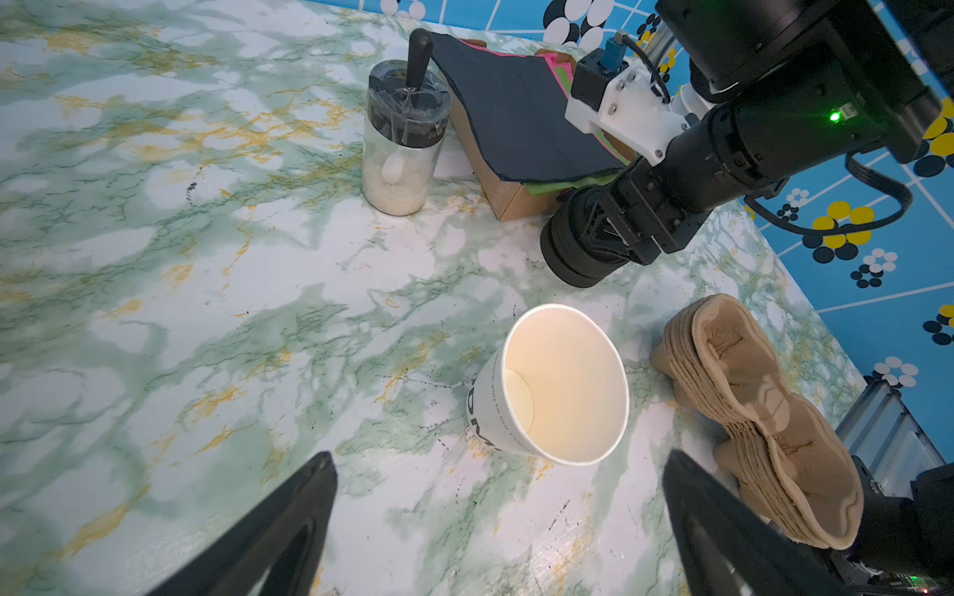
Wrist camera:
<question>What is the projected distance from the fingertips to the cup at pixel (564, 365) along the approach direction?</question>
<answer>0.135 m.</answer>
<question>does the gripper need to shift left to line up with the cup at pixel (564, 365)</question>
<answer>No.</answer>
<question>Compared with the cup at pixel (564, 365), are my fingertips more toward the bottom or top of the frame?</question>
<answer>Bottom.</answer>
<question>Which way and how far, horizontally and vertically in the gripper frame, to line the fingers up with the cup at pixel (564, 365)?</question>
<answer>Right: 0.053 m; down: 0.081 m.</answer>
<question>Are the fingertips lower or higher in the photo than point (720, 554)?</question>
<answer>Higher.</answer>
